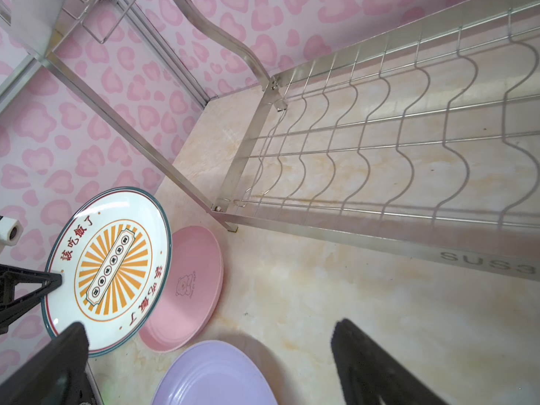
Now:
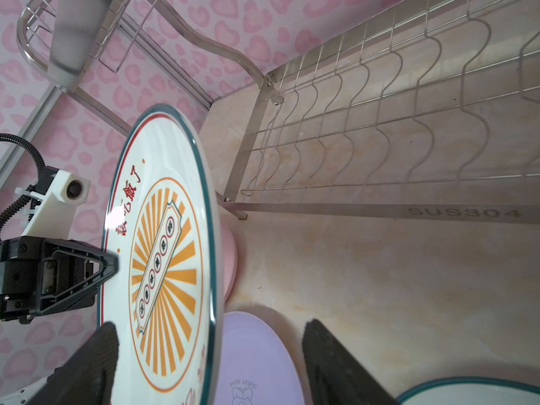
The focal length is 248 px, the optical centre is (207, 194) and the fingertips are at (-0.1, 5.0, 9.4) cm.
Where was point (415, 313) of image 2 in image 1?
[433, 374]
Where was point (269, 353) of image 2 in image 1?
[248, 391]
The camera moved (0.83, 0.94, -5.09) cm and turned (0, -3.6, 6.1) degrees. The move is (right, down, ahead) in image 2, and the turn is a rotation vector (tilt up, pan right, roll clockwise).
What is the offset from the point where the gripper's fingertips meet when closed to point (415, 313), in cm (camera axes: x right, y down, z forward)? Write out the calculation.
Same point in image 1: (433, 374)
Lens distortion: small
Corrected for the turn = (433, 374) rotated by (0, 3.6, -6.1) degrees = (483, 358)
Shift in x = 483 − 415 = 68 px
Pixels from centre = 483 − 207 = 276 px
Depth = (focal length × move right − pixels from centre × move ahead) ÷ shift = (248 × 0.83 − 276 × (-5.09)) ÷ 68 = (205.84 − (-1404.84)) ÷ 68 = 1610.68 ÷ 68 = 23.7 cm
Right of the camera ≈ 20.0 cm
Down from the camera ≈ 10.6 cm
Offset = (right, down, depth) − fingertips = (20.0, 10.6, 23.7) − (-0.1, 5.0, 9.4) = (20.1, 5.6, 14.3) cm
Between the fingers? no
